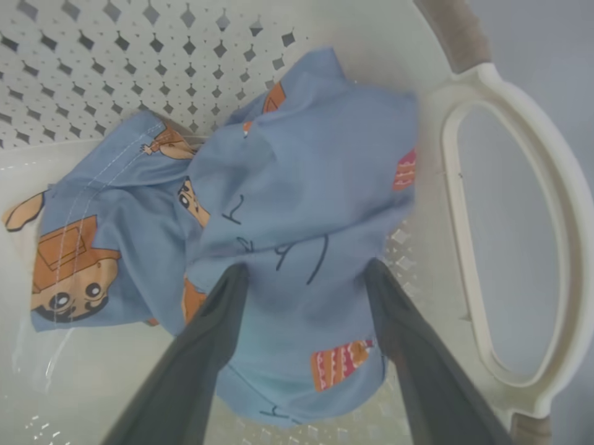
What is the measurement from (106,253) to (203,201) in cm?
7.1

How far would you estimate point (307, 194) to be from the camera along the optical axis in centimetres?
9.3

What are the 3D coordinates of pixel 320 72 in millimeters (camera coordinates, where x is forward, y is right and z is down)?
(108, 8, -53)

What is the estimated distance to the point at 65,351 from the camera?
180 millimetres

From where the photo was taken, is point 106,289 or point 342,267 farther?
point 106,289

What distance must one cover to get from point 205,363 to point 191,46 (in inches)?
4.95

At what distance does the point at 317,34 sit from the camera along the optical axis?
12.0 cm

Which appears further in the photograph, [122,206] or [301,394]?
[122,206]

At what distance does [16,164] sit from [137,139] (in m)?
0.069

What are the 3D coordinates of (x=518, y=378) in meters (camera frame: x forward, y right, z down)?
(0.097, 0.077, 0.054)

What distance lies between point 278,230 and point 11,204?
0.572ft

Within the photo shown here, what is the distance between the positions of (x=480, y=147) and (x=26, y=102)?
13.66 inches

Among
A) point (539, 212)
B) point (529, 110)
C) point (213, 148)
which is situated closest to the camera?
point (529, 110)

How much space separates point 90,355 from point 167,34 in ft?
0.598

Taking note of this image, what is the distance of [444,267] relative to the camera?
0.120 m

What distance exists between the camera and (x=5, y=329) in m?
0.173

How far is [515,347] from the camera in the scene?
0.291m

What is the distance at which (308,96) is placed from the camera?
10.2 centimetres

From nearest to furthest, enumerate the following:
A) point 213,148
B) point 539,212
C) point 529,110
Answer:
point 529,110 → point 213,148 → point 539,212

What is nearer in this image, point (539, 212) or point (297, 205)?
point (297, 205)

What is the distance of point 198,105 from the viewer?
0.555 ft

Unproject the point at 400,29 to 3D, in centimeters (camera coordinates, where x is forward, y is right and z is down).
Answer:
(10.5, 3.6, -6.7)

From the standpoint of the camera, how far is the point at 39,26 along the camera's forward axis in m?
0.110
